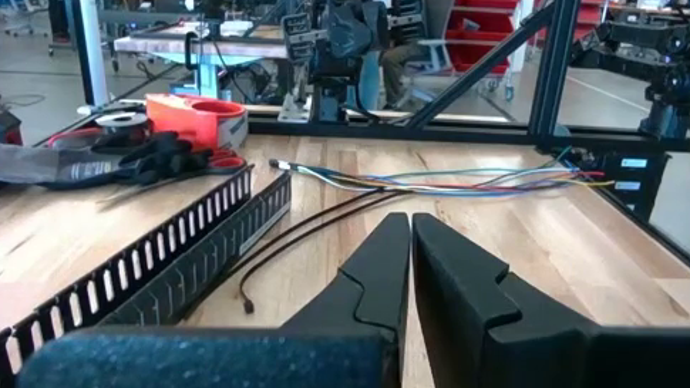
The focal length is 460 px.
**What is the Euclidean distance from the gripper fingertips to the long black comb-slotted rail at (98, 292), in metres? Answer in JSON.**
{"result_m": 0.294}

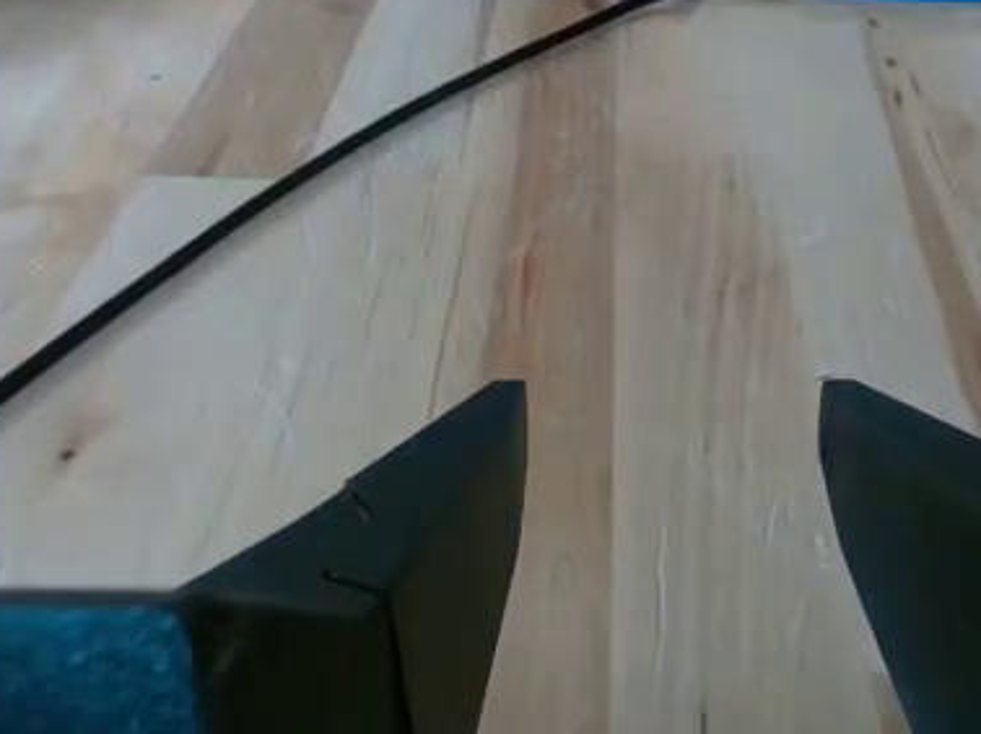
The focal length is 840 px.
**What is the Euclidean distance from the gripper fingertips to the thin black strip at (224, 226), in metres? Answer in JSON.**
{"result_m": 0.152}

